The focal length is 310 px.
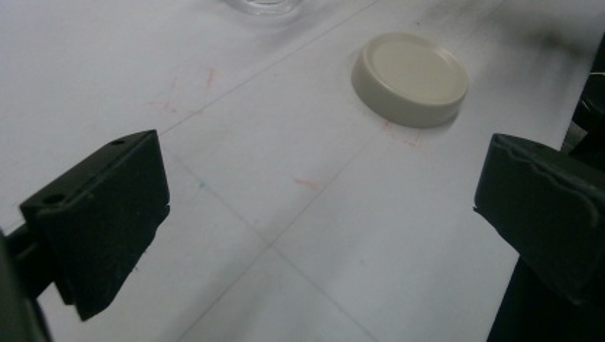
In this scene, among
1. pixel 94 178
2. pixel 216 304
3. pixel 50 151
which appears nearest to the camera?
pixel 94 178

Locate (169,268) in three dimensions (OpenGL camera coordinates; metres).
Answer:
(-0.062, -0.045, -0.142)

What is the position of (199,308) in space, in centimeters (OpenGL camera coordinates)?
(-4.6, -6.0, -13.5)

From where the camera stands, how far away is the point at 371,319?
0.145 meters

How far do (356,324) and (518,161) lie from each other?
10.4 centimetres

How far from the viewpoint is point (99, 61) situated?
20.5 centimetres

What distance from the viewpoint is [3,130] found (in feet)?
0.546

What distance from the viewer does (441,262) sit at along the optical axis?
167mm

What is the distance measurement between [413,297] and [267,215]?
0.277 feet

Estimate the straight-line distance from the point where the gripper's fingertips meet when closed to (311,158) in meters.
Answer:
0.083

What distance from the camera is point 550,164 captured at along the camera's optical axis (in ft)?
0.225

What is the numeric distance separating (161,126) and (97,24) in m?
0.111

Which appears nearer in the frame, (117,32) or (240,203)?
(240,203)

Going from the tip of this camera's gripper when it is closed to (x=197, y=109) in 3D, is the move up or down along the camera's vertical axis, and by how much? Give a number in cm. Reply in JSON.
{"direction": "up", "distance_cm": 3.5}

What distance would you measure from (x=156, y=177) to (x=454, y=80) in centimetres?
22.4

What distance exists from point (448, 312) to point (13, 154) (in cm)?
23.6

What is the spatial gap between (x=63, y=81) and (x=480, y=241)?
0.270 meters

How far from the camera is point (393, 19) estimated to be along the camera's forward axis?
295 millimetres

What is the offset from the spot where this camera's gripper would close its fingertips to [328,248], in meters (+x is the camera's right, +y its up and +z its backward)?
(0.009, -0.045, -0.053)

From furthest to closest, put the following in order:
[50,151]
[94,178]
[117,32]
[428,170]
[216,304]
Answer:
[117,32] > [428,170] > [50,151] > [216,304] > [94,178]

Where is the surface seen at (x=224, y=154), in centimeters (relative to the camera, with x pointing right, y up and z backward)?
(-4.6, 1.0, -18.2)

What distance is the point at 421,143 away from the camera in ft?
0.697

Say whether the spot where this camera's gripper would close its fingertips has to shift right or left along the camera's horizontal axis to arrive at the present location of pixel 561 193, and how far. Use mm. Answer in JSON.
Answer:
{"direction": "right", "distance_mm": 49}

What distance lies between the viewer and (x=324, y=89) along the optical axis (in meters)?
0.226

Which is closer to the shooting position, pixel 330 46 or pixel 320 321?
pixel 320 321

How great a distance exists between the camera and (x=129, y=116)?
0.185 meters

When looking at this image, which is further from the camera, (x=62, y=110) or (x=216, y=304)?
(x=62, y=110)
